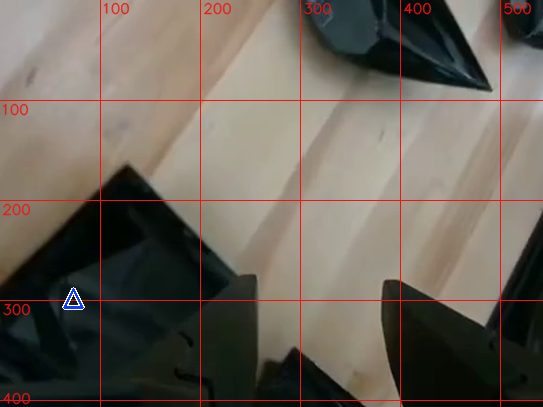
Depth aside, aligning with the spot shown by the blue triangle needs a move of 6.8 cm left and 0.5 cm down.
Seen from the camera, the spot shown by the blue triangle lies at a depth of 11.9 cm.
